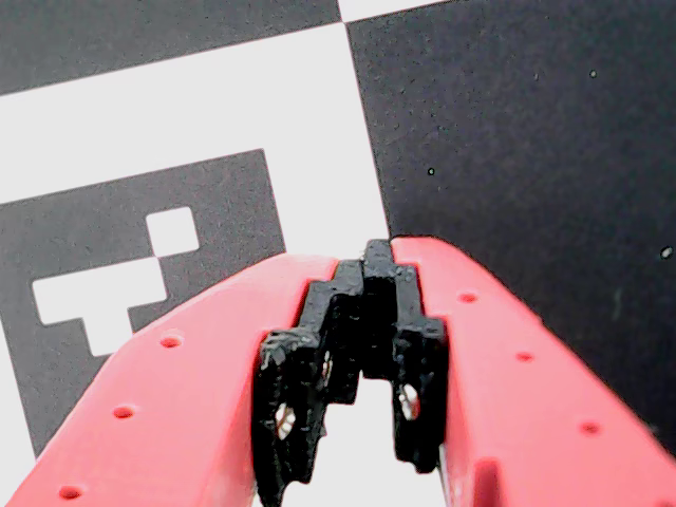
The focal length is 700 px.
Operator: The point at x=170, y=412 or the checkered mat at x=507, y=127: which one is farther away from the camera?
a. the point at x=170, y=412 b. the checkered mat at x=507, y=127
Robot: b.
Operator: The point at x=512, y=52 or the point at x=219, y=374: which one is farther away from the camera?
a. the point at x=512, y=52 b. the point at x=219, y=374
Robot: a.
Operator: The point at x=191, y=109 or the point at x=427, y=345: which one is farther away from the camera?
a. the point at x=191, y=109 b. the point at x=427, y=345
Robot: a.
